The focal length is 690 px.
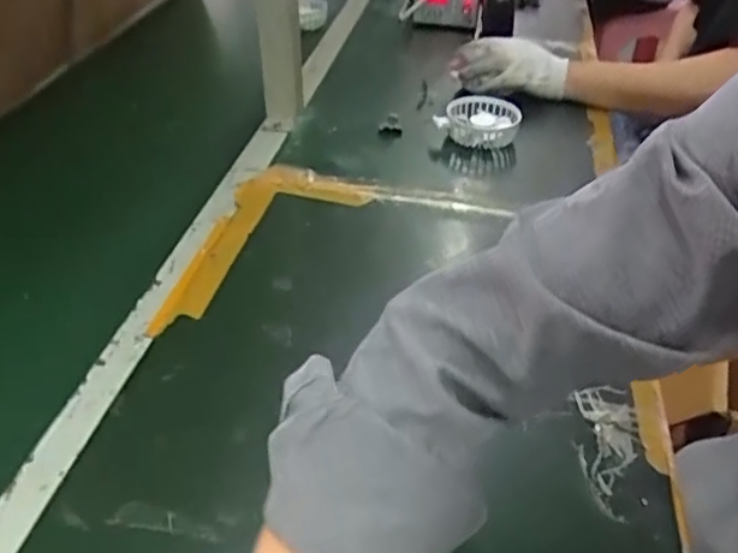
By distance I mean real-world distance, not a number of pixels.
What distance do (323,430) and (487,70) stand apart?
2.365 feet

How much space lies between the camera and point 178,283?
611 mm

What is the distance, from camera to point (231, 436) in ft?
1.567

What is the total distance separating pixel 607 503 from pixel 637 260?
0.709ft

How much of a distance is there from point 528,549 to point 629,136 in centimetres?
86.6

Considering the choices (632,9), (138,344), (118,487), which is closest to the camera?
(118,487)

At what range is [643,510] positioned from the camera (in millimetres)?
454

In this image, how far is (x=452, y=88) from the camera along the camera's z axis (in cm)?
100.3

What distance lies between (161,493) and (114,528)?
1.34 inches

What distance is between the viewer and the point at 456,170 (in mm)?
800

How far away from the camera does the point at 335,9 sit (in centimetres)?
126.8

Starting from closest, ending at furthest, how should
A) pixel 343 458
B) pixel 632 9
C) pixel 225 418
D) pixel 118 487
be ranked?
pixel 343 458 < pixel 118 487 < pixel 225 418 < pixel 632 9

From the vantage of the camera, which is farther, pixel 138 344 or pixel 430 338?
pixel 138 344

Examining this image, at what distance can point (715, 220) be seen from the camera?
295 mm

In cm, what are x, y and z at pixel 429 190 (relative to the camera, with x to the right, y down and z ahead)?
(6.6, -9.3, 75.3)

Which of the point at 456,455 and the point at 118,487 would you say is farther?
the point at 118,487

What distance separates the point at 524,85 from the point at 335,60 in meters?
0.319

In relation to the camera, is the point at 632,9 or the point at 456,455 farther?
the point at 632,9

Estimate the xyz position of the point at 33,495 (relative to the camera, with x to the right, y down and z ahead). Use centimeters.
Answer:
(-21.3, 13.9, 44.0)

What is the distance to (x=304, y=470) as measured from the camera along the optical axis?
322 millimetres

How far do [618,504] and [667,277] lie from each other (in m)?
0.211

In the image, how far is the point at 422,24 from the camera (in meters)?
1.190

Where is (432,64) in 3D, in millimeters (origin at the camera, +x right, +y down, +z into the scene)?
(103, -347, 1136)
